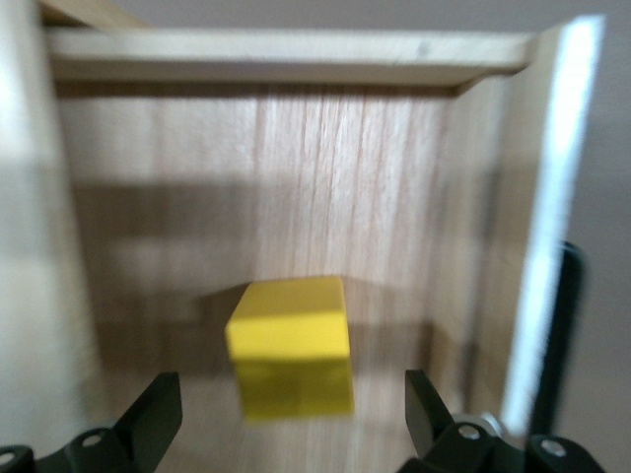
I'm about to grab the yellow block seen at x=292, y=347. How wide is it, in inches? Roughly 1.8 inches.
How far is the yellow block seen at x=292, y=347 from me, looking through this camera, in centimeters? It's roughly 14.5 centimeters from the lens.
